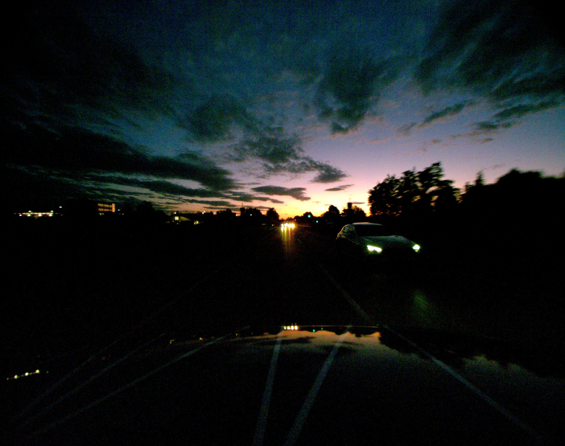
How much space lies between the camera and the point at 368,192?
43208mm

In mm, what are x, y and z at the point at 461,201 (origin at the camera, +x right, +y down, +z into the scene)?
(21956, -2858, 24435)

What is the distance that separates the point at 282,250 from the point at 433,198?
34662 mm

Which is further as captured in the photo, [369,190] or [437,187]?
[369,190]

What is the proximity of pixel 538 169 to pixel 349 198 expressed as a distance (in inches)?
876

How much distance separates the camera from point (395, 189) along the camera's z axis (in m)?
37.7

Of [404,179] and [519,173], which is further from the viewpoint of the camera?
[404,179]

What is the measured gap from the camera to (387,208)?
129ft

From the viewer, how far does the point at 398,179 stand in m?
37.9

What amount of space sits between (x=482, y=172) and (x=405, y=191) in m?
9.90

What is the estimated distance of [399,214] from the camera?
39.1m

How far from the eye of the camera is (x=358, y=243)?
25.7ft

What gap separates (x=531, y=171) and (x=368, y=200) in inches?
913

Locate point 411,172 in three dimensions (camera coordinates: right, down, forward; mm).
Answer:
(20355, -8430, 31530)

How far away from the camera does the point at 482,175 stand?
29.1 metres

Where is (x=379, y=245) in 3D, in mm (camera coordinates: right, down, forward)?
(3652, 755, 7555)

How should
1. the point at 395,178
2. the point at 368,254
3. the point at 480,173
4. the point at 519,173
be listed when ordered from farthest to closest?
the point at 395,178 > the point at 480,173 > the point at 519,173 > the point at 368,254

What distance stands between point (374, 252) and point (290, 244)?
8577 millimetres

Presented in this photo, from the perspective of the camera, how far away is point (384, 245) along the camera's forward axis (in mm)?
7576

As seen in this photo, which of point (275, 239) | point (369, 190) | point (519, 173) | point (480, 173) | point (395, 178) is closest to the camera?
point (275, 239)

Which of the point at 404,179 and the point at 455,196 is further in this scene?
the point at 404,179

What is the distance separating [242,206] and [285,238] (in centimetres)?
561

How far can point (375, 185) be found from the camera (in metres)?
41.2
